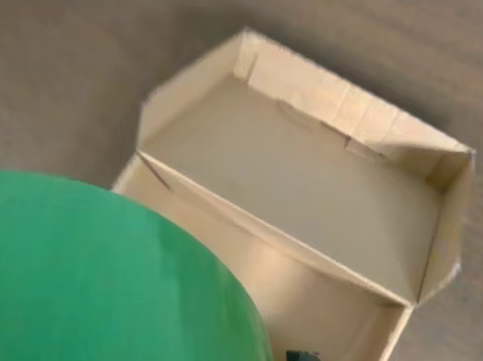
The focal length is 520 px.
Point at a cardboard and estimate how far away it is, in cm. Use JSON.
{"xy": [291, 168], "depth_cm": 37.4}
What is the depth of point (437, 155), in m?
0.397
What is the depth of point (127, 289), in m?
0.068
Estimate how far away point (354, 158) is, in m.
0.408
